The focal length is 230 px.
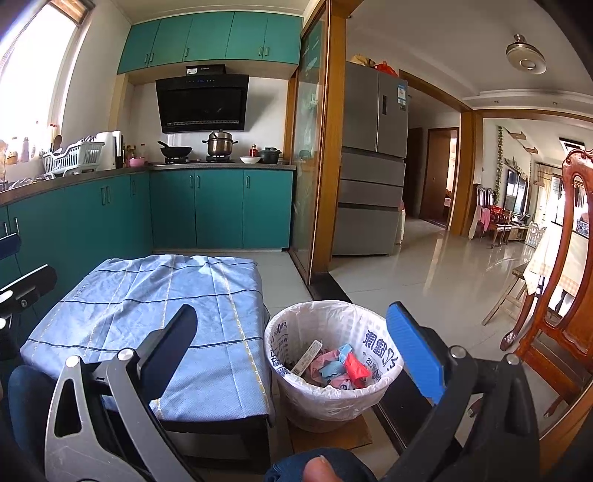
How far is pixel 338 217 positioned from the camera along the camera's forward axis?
6.349ft

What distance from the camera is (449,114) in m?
3.19

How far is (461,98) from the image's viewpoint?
251.1 centimetres

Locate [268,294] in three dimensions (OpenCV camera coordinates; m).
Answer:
(-0.162, 0.344, 1.436)

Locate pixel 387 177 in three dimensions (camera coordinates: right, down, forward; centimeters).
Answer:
(86.3, -58.3, 191.7)

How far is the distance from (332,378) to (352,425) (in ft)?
0.61

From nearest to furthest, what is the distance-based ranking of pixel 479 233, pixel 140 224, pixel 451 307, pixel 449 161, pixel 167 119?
pixel 451 307, pixel 140 224, pixel 167 119, pixel 479 233, pixel 449 161

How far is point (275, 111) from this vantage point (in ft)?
7.11

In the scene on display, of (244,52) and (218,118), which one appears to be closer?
(244,52)

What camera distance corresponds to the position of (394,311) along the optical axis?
10.7 cm

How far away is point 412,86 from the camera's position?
8.482ft

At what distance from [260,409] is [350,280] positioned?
153.0 cm

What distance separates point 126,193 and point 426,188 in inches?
196.49

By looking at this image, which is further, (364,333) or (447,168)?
(447,168)

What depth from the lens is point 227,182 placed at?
181.3 cm

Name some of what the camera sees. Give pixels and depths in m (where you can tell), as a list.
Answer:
- grey fridge [371,163]: 1.849 m
- round bin [330,400]: 0.290 m
- wooden chair [579,295]

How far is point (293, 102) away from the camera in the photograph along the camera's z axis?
2028 millimetres

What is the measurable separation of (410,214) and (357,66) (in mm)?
3791
